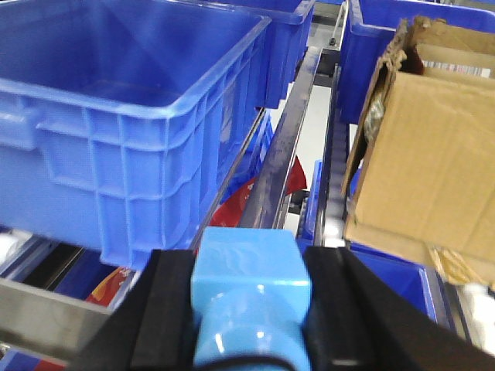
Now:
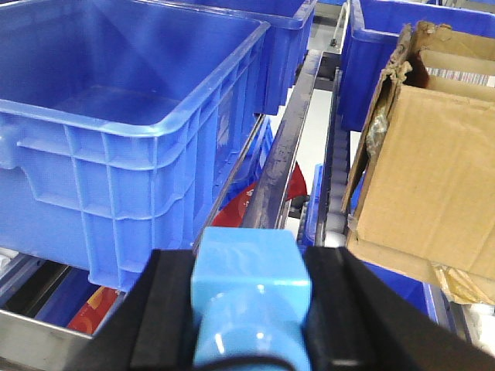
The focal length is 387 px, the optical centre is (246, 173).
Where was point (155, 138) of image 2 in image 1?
[167, 120]
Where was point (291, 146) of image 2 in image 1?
[292, 137]
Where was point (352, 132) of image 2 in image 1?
[351, 125]
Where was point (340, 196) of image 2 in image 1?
[339, 184]
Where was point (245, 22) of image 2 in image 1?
[247, 17]
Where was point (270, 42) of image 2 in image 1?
[271, 37]
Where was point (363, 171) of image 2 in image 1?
[362, 158]
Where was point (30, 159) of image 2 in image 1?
[48, 141]
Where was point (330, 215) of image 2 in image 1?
[330, 202]
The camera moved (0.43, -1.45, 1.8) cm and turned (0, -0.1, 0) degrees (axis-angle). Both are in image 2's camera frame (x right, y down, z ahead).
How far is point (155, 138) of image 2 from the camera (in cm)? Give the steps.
Match in image 1: (167, 120)
Lens distortion: small
Corrected for the turn = (167, 120) rotated by (0, 0.1, 0) degrees = (168, 120)
Disparity in y = 120 - 138 = -18 px
Pixels from centre = 120 - 173 = -53 px
Depth = (focal length · move down - pixels from centre · move ahead) / disparity = (387 · (-1.45) - (-53) · 1.8) / (-18) = (-561.15 - (-95.4)) / (-18) = -465.75 / (-18) = 25.9 cm
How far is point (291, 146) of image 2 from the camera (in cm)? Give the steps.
Match in image 1: (292, 137)
Lens distortion: small
Corrected for the turn = (292, 137) rotated by (0, 0.1, 0) degrees = (293, 137)
Disparity in y = 137 - 146 = -9 px, too small to triangulate
Depth by eye ≈ 55.9 cm
